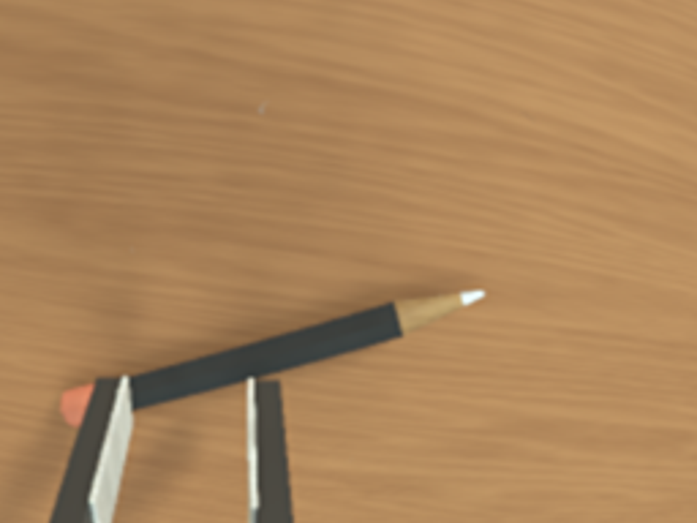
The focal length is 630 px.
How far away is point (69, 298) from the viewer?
12.8 centimetres

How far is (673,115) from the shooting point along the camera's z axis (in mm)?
128

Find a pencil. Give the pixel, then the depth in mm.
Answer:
(276, 352), 130 mm

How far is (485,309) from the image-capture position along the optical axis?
5.59 inches

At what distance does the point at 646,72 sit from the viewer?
0.404 feet

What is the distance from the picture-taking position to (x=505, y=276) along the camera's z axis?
139 mm

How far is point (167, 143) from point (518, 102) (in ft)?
0.232

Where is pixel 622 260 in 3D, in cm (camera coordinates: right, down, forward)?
(6.6, -0.1, 14.2)

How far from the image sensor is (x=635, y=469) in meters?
0.174

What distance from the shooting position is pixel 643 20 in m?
0.118

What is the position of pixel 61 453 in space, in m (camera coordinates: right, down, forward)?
(-0.074, 0.050, 0.145)

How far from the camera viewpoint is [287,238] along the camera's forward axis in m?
0.129
